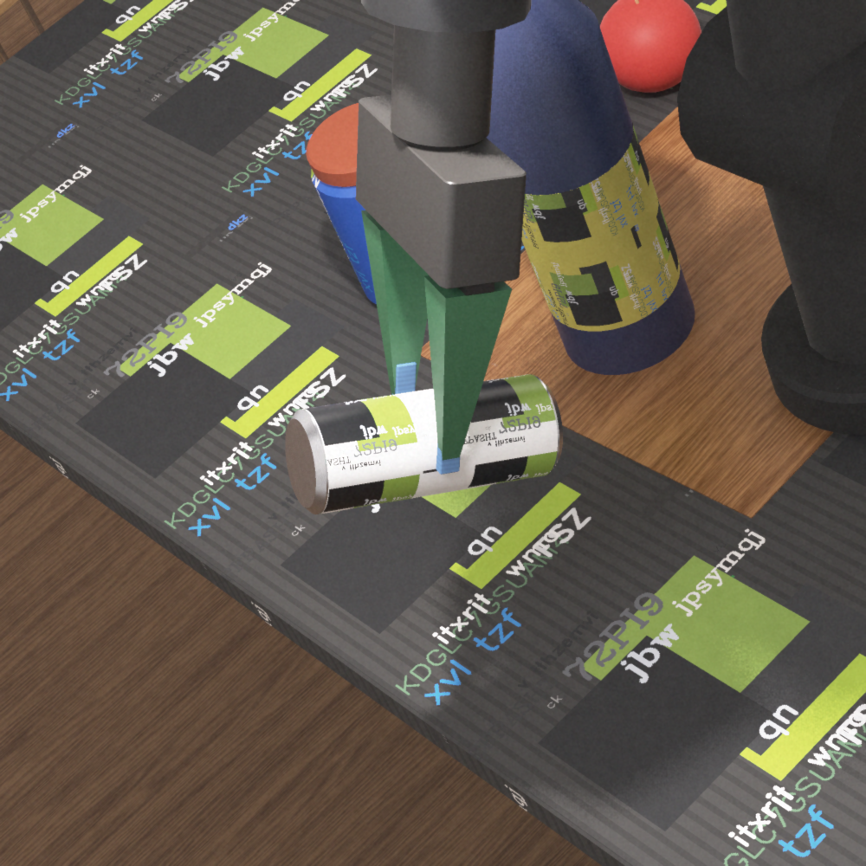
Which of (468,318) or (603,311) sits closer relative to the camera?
(468,318)

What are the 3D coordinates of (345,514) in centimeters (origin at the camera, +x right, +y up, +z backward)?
(-5.6, -5.2, -145.4)

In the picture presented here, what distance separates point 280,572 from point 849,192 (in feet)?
1.447

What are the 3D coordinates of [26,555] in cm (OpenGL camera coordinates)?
(-51.3, -15.4, -288.5)

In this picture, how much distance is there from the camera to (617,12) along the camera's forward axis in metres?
1.618

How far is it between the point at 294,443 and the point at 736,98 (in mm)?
314

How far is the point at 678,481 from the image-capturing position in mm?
1380

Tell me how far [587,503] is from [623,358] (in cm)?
10.9

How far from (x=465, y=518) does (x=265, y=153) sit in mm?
457

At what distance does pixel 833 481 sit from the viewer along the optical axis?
52.78 inches

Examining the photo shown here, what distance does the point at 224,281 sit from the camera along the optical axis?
1.662 m

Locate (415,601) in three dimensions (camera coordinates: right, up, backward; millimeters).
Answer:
(-11, -102, -1383)

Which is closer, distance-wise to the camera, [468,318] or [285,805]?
[468,318]

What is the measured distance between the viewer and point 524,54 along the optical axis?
1296mm

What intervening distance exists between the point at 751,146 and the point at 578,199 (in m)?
0.147

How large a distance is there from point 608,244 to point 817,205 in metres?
0.181

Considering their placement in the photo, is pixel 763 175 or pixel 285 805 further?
pixel 285 805

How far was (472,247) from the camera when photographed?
1.049 m

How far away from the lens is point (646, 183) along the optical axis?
1.390 m

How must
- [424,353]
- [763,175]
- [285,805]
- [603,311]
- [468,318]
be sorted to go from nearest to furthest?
[468,318] < [763,175] < [603,311] < [424,353] < [285,805]

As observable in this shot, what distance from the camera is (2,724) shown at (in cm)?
269.3

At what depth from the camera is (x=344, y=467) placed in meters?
1.118

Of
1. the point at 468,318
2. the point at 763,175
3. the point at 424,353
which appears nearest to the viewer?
the point at 468,318
